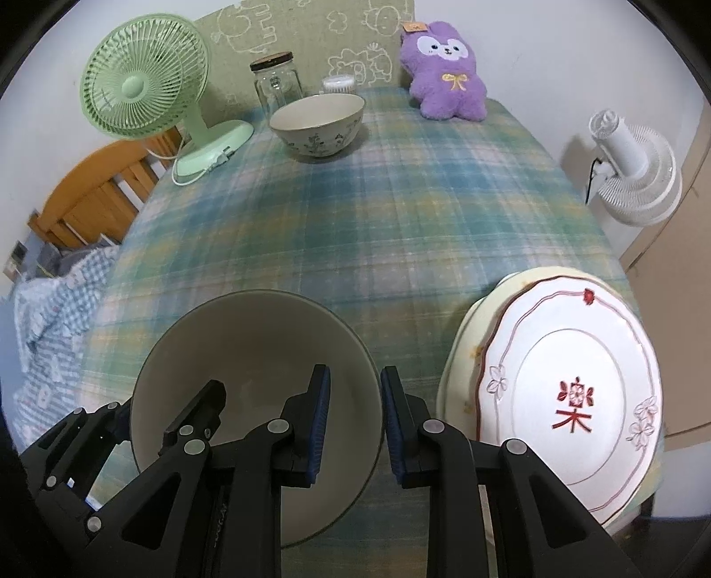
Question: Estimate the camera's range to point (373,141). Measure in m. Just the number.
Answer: 0.344

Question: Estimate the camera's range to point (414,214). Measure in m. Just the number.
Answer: 0.265

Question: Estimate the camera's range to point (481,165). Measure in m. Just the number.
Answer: 0.296

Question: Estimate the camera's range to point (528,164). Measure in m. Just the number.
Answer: 0.294

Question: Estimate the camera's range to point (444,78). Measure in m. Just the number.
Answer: 0.308

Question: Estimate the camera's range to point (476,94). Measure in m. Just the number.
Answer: 0.319

